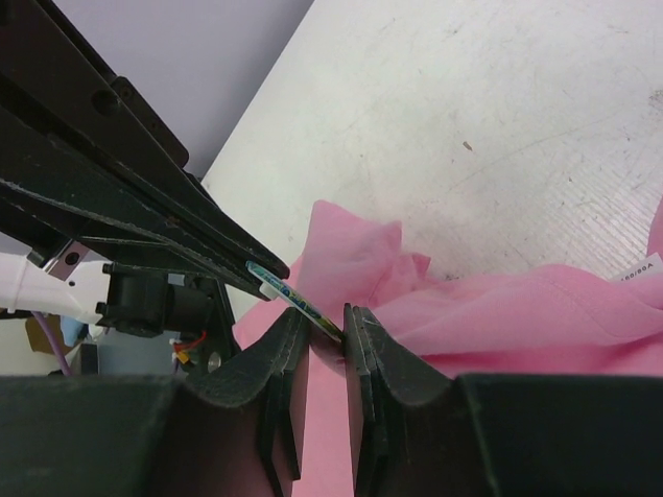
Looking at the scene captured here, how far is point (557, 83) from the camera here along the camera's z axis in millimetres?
298

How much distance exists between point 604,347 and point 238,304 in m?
0.417

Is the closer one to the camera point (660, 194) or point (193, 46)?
point (660, 194)

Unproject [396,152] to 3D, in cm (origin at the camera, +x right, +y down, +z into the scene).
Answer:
(6.3, -9.3, 39.8)

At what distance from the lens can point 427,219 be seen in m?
0.352

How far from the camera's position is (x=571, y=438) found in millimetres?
29

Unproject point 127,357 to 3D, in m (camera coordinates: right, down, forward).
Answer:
(-0.389, 0.208, 0.778)

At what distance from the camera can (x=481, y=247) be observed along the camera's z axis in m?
0.310

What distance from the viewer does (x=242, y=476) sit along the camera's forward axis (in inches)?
2.02

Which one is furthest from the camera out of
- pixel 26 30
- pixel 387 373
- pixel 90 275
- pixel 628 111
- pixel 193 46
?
pixel 193 46

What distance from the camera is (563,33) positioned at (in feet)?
0.995

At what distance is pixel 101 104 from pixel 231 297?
454 millimetres

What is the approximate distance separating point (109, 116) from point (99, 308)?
1.274 ft

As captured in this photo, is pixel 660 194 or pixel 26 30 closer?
pixel 26 30

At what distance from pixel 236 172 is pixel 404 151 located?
329 millimetres

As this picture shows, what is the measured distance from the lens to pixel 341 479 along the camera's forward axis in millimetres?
350

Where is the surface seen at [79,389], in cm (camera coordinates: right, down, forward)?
(-2.0, 1.1, 3.1)

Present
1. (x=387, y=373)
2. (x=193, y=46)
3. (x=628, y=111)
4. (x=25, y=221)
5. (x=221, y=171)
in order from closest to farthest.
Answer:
(x=387, y=373) → (x=25, y=221) → (x=628, y=111) → (x=193, y=46) → (x=221, y=171)

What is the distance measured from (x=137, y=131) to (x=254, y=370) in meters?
0.090

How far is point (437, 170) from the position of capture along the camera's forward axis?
0.356m

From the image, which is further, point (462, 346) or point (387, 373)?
point (462, 346)

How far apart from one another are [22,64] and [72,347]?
124.5 cm

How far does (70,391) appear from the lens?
3.1cm
